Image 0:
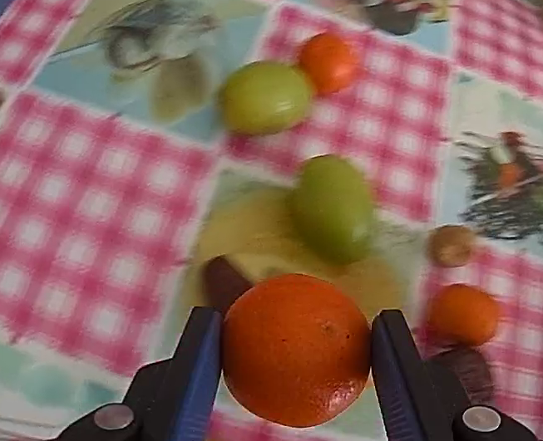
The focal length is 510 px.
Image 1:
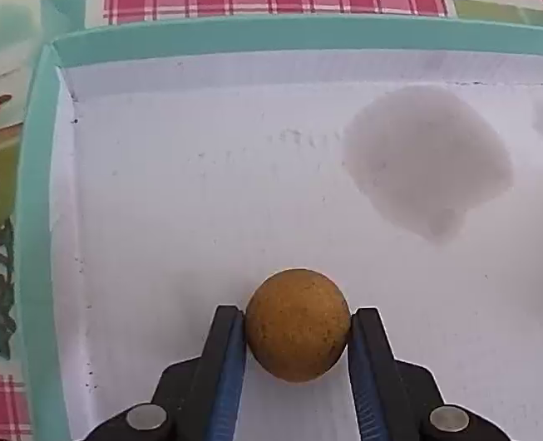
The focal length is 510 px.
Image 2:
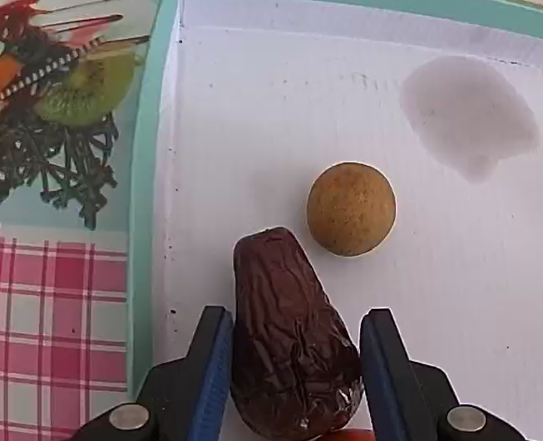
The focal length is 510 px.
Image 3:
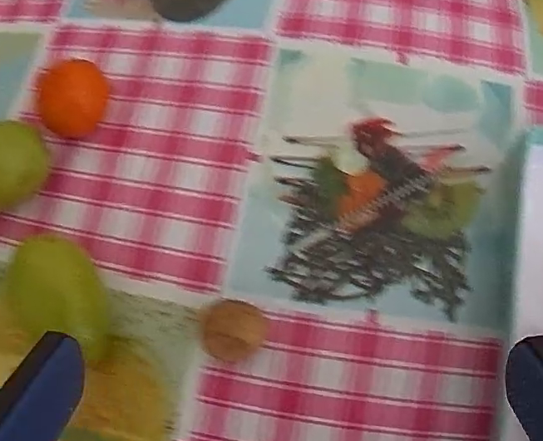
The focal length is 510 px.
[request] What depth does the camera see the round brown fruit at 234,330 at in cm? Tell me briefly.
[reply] The depth is 17.5 cm.
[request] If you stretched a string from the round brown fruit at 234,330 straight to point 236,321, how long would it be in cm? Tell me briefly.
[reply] Estimated: 0.3 cm.
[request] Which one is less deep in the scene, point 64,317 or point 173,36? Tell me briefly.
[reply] Point 64,317, it seems.
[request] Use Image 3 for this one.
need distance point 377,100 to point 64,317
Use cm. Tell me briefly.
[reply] Roughly 15.8 cm in a straight line.
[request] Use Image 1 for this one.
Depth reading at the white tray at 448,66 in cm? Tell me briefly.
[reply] Close to 15.4 cm.
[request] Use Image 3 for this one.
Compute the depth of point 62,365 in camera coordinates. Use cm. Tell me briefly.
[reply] Roughly 9.7 cm.
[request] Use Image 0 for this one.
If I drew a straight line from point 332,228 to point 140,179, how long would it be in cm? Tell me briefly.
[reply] Approximately 9.9 cm.
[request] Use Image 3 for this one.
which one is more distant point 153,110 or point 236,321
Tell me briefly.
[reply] Point 153,110 is the farther one.
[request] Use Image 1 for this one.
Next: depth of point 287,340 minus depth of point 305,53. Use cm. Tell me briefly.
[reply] I'd say -3.1 cm.
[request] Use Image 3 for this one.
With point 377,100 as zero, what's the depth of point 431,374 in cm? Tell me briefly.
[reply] Close to -3.5 cm.
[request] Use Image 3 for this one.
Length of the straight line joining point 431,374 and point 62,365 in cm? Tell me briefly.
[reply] About 13.9 cm apart.
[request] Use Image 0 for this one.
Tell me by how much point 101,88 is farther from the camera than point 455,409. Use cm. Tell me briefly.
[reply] 19.0 cm.
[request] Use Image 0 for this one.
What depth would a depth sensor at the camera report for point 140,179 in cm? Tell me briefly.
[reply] The depth is 25.2 cm.
